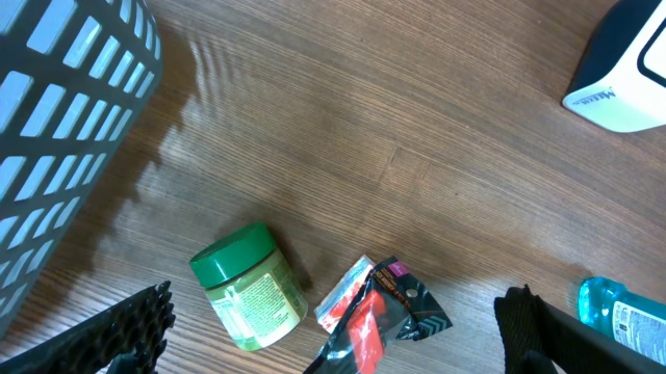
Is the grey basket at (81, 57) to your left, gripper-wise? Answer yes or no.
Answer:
yes
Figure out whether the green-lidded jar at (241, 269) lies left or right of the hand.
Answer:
left
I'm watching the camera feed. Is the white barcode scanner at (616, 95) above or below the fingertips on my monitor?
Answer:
above
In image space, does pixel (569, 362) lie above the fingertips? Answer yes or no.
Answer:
no
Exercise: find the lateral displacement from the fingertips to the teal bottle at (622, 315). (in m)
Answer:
0.281 m right
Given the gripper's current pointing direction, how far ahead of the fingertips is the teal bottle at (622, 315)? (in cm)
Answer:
16.6 cm
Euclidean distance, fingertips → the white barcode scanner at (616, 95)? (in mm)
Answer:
348 mm
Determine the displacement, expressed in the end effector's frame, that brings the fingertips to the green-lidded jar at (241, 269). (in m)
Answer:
0.066 m left, 0.089 m down, 0.122 m forward
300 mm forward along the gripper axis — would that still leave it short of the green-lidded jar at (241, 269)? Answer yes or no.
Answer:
no
